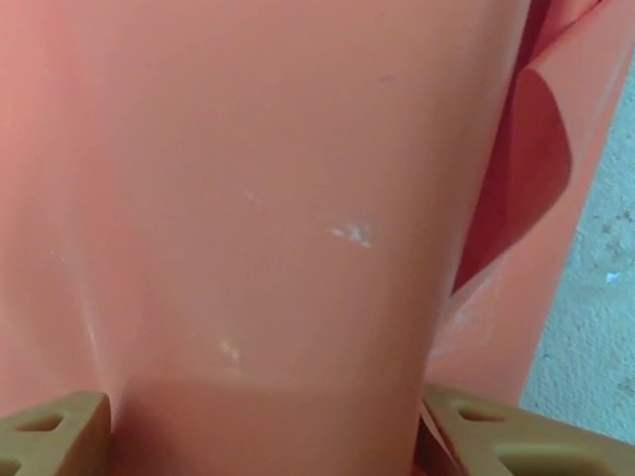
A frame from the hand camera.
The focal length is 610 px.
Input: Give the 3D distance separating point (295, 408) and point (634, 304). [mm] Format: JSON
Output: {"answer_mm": 83}
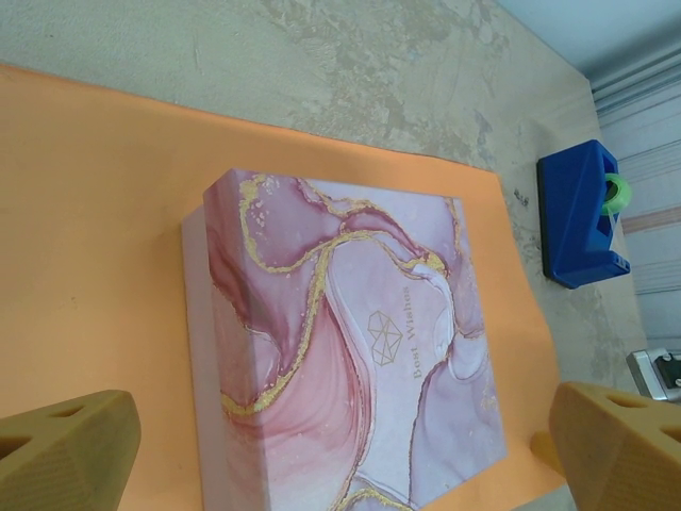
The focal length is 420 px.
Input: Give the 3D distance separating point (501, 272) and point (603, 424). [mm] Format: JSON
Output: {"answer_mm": 345}
